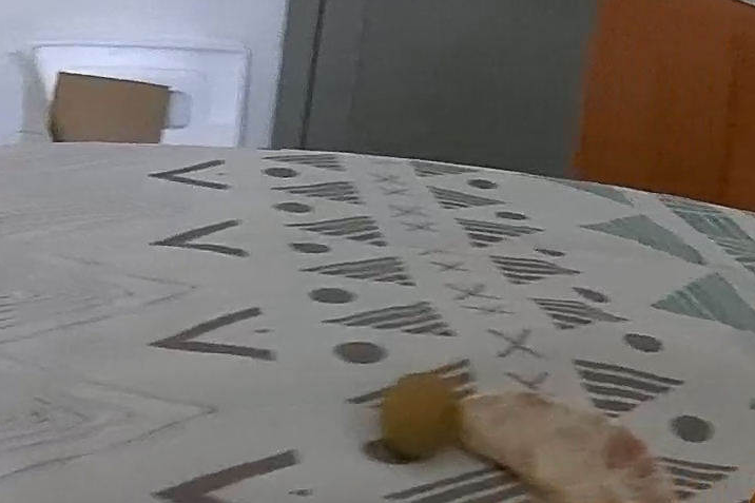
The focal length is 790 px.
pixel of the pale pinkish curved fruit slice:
575,468
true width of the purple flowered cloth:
not visible
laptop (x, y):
no laptop in view
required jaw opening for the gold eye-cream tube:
not in view
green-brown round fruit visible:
YES
